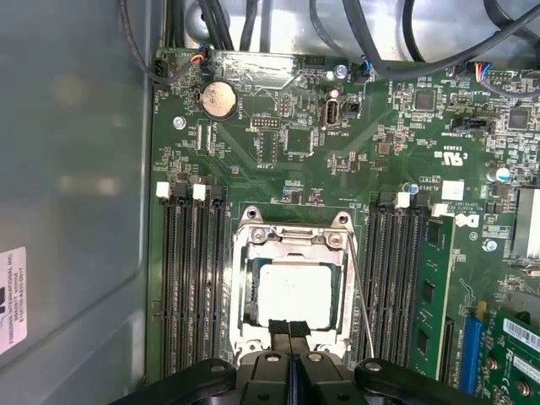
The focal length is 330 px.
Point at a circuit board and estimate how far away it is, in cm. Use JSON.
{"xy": [317, 139], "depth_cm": 20.4}
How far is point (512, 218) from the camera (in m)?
0.207
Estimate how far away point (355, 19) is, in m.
0.146
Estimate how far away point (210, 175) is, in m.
0.205
